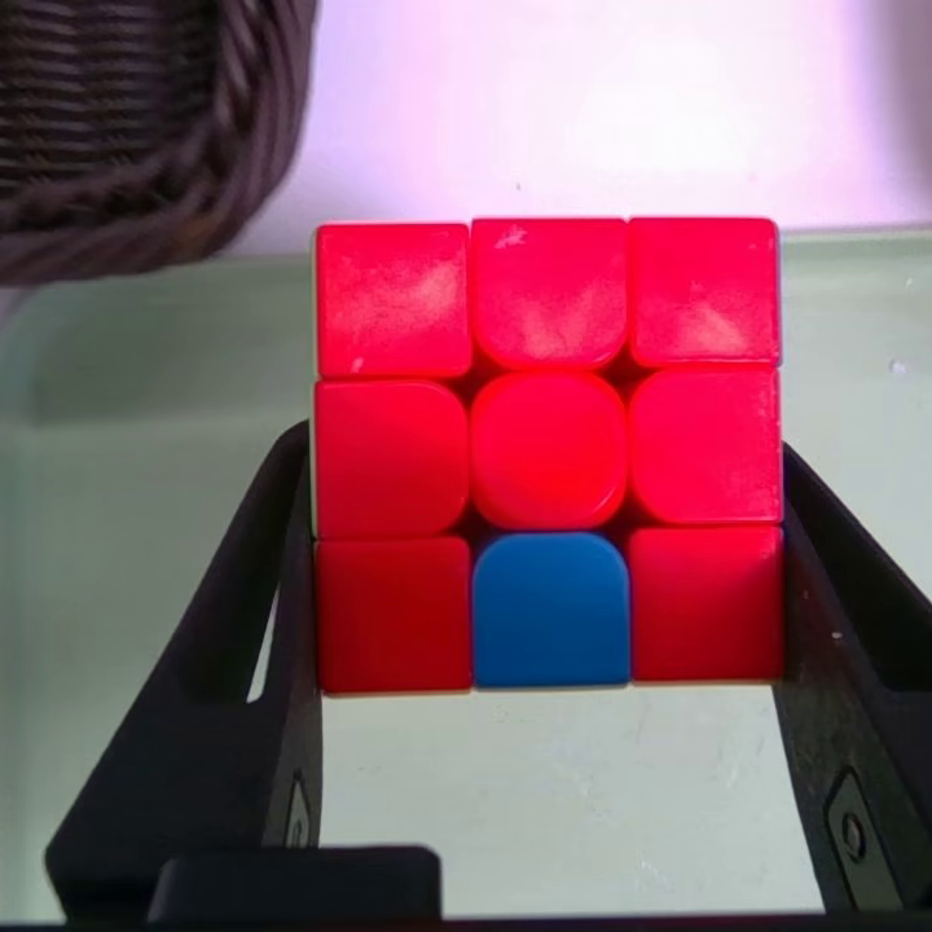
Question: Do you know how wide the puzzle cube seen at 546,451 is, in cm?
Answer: Best guess: 5.9 cm.

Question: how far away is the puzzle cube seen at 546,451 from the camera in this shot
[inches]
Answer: Roughly 4.2 in from the viewpoint.

